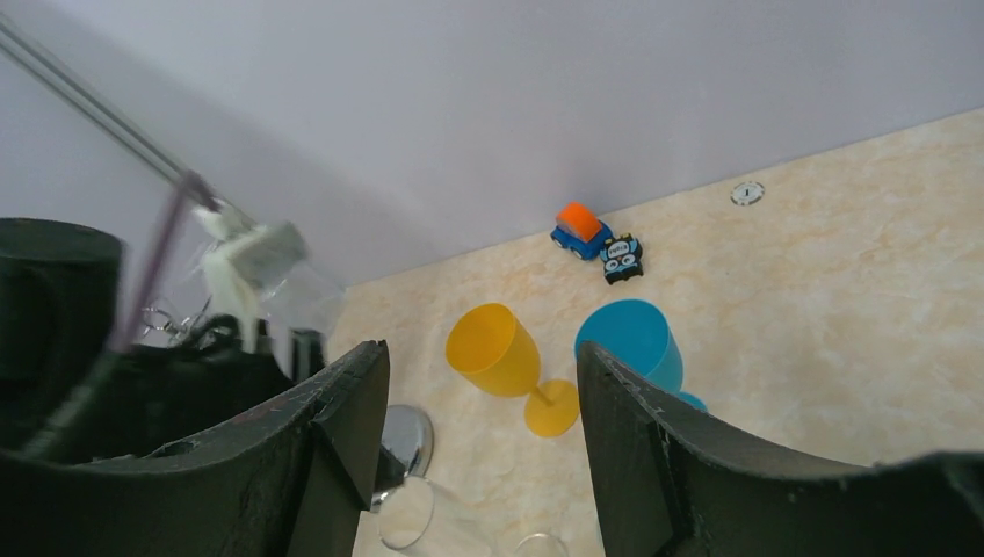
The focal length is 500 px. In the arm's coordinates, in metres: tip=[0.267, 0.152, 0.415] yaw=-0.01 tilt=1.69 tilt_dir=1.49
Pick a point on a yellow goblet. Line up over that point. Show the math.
Yellow goblet: at (507, 366)
Going straight down, the gripper lands: below the image
Error right in the image ≈ -0.122 m
Error up in the image ≈ 0.208 m
Image right, in the arm's axes = (cos(yaw), sin(yaw)) = (cos(-0.01), sin(-0.01)) = (1.000, -0.010)
Image up, in the arm's axes = (-sin(yaw), cos(yaw)) = (0.010, 1.000)
Move = error right * image right + error up * image up = -0.122 * (1.000, -0.010) + 0.208 * (0.010, 1.000) = (-0.120, 0.209) m
Goal = tip + move = (0.267, 0.152) + (-0.120, 0.209) = (0.147, 0.361) m
Length of the move = sqrt((-0.120)^2 + 0.209^2) = 0.241 m
Lined up to begin with (within 0.02 m)? 0.241 >= 0.02, so no
